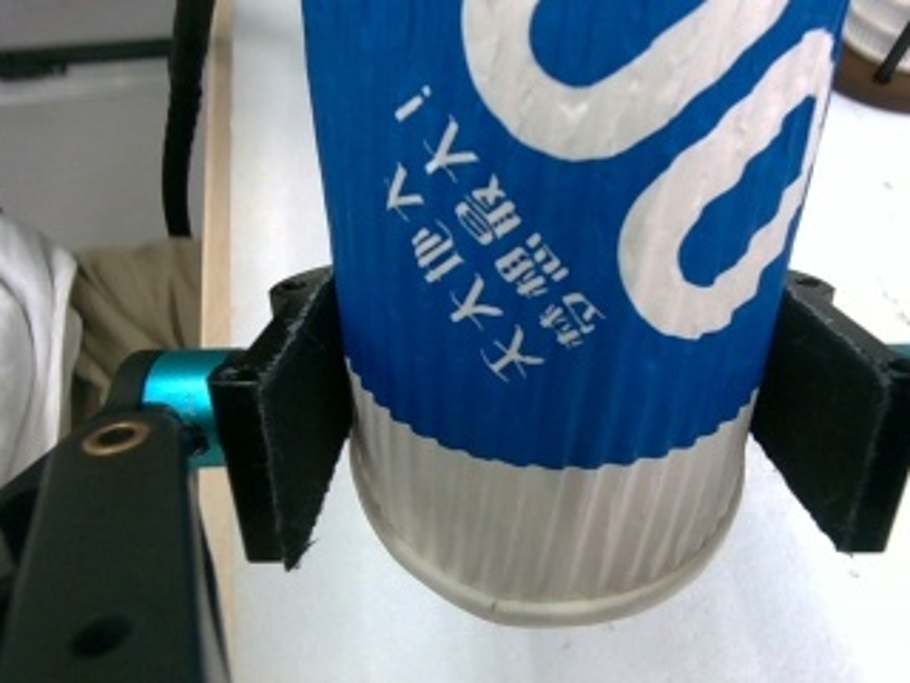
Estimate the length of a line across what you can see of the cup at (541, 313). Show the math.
Real span ≈ 5.9 cm
Endpoints: (339, 313), (777, 313)
Span in pixels = 777 - 339 = 438 px
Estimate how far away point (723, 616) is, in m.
0.187
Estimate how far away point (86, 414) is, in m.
0.298
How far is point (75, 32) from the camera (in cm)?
139.2
